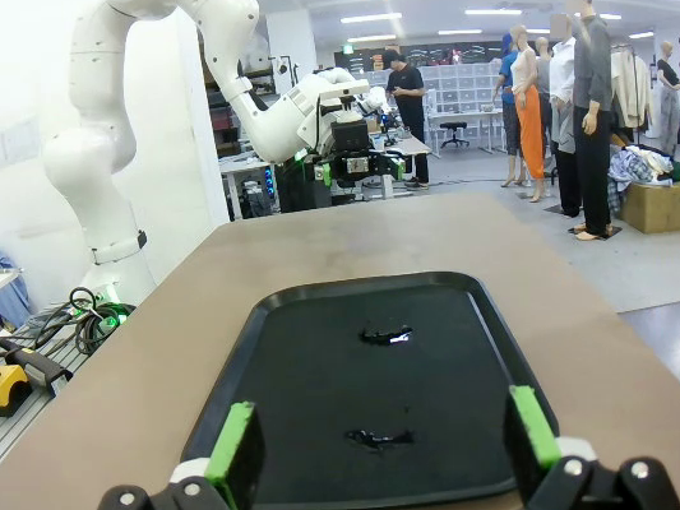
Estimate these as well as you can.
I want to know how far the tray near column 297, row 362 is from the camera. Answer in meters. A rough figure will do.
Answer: 0.41 meters
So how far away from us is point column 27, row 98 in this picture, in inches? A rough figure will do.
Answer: 69 inches
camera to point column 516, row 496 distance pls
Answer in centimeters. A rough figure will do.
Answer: 23 centimeters
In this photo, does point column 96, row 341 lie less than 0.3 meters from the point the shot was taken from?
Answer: No
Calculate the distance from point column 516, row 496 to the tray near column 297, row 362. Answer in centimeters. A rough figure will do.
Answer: 23 centimeters
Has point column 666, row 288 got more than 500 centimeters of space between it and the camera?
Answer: No
